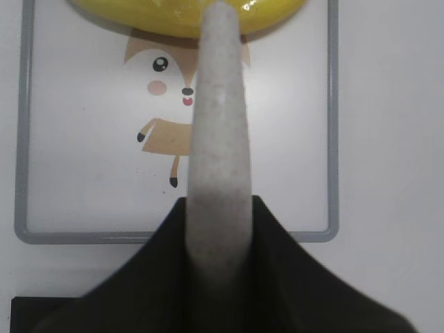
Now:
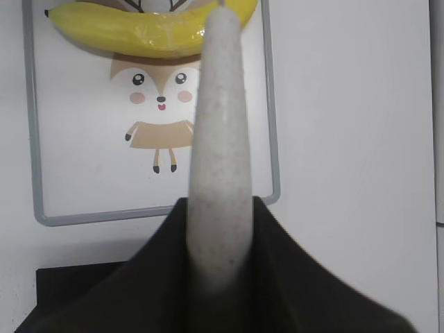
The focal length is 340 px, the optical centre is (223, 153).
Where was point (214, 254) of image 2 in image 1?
moved
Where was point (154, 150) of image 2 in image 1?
[173, 156]
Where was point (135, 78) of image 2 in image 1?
[156, 62]
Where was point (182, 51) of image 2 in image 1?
hidden
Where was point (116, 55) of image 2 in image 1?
[134, 31]
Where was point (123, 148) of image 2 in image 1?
[133, 152]
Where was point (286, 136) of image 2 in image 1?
[348, 151]
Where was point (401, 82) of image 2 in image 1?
out of view
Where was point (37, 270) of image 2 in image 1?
[14, 299]
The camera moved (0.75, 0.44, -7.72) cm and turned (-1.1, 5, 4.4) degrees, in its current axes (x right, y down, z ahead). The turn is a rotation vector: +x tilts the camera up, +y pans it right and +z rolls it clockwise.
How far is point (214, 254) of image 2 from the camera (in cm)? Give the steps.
Match in image 1: it moved, so can't triangulate
Depth ≈ 8.6 cm
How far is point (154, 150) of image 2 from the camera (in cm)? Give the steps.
Match in image 1: (173, 156)
Lens distortion: small
Without the rotation = (173, 156) rotated by (1.1, -5, -4.4) degrees = (142, 155)
Disparity in x = 142 - 154 = -12 px
Pixels from centre = 142 - 223 = -81 px
Depth = (focal length * move right - pixels from centre * move ahead) / disparity = (340 * 0.75 - (-81) * (-7.72)) / (-12) = (255 - 625.32) / (-12) = -370.32 / (-12) = 30.9 cm
